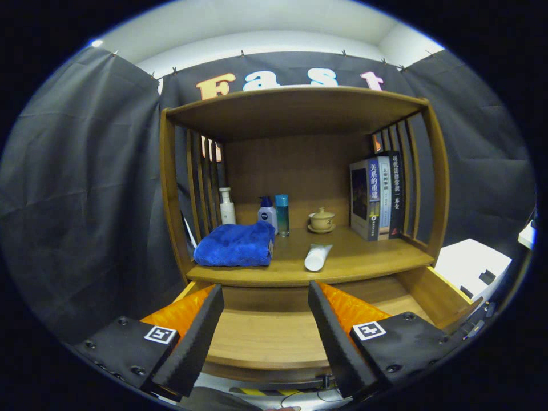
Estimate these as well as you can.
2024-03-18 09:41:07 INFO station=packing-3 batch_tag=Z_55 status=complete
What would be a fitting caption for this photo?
Robot gripper facing a wooden shelf unit
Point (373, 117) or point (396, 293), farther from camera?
point (373, 117)
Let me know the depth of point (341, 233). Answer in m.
0.562
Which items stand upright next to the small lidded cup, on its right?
A row of books
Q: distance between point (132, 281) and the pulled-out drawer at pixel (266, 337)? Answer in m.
0.952
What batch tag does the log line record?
Z_55
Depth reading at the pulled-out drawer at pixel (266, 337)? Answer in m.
0.280
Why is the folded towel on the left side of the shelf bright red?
The towel isn't red; it is blue.
